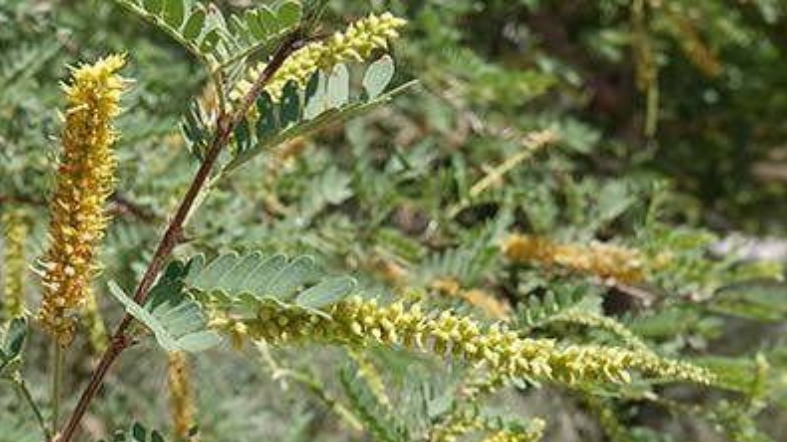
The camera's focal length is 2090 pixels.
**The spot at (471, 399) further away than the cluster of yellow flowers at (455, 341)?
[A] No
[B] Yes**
[B]

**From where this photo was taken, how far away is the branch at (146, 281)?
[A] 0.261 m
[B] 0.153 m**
[A]

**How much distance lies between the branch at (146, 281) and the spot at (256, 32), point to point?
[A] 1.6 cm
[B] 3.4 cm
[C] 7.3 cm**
[B]

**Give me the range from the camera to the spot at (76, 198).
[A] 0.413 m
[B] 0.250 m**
[B]

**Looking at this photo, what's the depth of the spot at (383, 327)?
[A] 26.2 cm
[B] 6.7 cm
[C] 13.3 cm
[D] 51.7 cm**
[A]

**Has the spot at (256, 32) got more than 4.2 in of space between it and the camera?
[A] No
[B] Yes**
[B]

